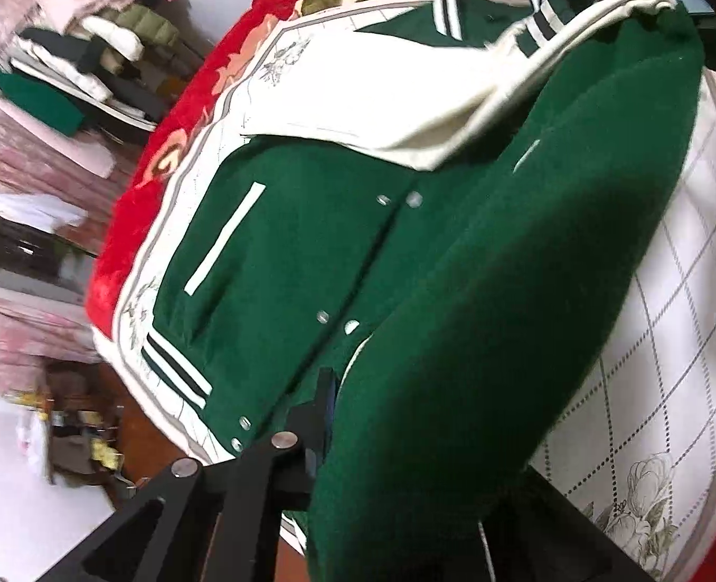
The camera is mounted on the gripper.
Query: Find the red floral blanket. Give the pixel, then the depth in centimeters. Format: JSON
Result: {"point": [173, 144], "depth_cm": 53.2}
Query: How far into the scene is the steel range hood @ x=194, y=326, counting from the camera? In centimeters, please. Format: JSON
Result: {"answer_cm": null}
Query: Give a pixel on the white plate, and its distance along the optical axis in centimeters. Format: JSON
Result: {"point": null, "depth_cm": null}
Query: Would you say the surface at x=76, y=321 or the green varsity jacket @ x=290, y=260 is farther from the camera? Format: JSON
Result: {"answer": "surface at x=76, y=321"}
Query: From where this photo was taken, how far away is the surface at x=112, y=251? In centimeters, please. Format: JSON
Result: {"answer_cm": 52.3}
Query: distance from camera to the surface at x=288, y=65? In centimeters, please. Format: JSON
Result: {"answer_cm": 43.5}
